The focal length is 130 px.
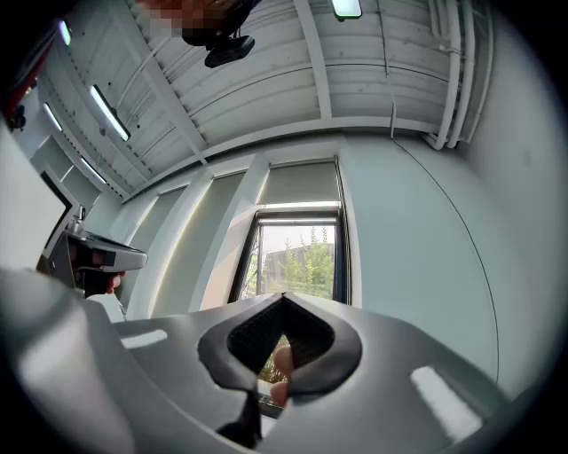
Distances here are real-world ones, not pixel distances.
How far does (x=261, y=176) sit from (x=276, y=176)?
17.3 centimetres

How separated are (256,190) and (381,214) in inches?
39.81

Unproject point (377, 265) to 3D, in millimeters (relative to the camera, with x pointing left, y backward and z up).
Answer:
(-409, -502, -167)

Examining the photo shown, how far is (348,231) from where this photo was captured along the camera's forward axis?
2.829 ft

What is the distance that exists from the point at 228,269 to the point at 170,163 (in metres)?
2.479

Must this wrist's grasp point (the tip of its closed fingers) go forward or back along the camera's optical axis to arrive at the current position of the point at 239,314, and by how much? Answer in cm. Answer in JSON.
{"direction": "back", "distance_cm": 3.3}

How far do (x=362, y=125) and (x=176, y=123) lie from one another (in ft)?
7.161

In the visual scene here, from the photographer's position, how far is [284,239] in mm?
1197

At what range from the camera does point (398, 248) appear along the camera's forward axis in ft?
1.669

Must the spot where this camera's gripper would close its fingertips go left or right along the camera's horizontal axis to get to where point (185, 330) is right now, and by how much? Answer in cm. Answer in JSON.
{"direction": "left", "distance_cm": 4.2}

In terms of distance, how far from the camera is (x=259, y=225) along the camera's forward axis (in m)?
1.217

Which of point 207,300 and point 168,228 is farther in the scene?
point 168,228

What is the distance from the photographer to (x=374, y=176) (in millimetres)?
784

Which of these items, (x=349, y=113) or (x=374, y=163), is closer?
(x=374, y=163)

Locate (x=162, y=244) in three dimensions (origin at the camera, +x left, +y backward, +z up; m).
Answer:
(1.222, -1.094, -0.174)

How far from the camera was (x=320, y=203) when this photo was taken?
1.048m

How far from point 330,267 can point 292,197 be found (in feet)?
2.204

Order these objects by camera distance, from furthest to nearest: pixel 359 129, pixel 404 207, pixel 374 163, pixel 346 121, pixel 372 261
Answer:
pixel 359 129 > pixel 346 121 > pixel 374 163 > pixel 404 207 > pixel 372 261

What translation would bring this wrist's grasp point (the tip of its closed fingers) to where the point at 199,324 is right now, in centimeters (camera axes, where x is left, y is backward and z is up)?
(3.8, 5.0, 0.1)

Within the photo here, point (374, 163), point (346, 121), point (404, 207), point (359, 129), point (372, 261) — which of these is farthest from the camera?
point (359, 129)

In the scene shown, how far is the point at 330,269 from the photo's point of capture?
1.017 metres

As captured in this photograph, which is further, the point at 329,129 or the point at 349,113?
the point at 329,129

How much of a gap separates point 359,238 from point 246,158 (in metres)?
1.475

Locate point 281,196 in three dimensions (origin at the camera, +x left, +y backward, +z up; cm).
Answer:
(1.3, -120.1, 28.0)

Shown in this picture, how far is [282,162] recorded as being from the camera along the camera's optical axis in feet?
4.727

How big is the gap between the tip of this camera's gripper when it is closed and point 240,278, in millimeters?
921

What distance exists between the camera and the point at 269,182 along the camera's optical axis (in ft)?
4.506
